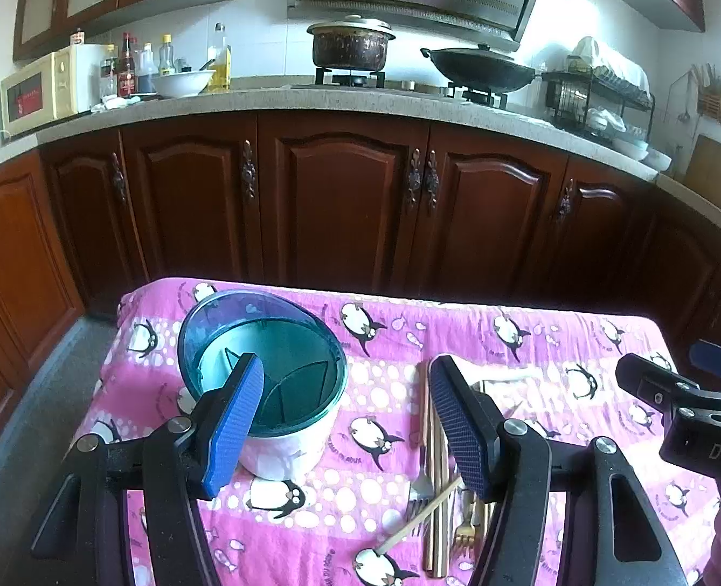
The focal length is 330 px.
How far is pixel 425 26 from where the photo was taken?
92.0 cm

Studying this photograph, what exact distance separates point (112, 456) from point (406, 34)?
136.0cm

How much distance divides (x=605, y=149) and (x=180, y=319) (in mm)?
1041

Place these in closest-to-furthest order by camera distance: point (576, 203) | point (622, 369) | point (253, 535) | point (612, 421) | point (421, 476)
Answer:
point (622, 369) < point (253, 535) < point (421, 476) < point (612, 421) < point (576, 203)

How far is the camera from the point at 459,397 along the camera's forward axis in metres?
0.096

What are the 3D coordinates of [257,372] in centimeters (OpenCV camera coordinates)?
(-3.7, 2.9, 11.6)

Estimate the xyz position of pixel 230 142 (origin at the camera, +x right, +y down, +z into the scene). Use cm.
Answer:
(-30.6, -35.7, 68.9)

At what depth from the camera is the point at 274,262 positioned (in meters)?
0.889

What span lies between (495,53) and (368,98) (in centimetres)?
47.2

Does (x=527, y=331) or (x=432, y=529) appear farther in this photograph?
(x=527, y=331)

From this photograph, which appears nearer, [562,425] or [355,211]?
[562,425]

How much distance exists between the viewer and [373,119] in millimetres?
672

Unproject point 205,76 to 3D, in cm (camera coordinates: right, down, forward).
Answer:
(-40.1, -56.8, 66.5)

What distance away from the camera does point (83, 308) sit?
0.981 m

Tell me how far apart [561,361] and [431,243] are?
53.2cm

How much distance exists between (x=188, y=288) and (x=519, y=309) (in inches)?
17.46

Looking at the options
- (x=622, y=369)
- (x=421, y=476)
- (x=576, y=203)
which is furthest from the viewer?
(x=576, y=203)

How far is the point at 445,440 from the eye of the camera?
30.2cm

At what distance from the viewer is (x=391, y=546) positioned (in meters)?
0.219

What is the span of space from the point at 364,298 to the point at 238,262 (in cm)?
59.4

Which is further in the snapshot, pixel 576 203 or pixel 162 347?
pixel 576 203

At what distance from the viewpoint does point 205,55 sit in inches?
35.59

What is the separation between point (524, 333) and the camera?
0.396 meters
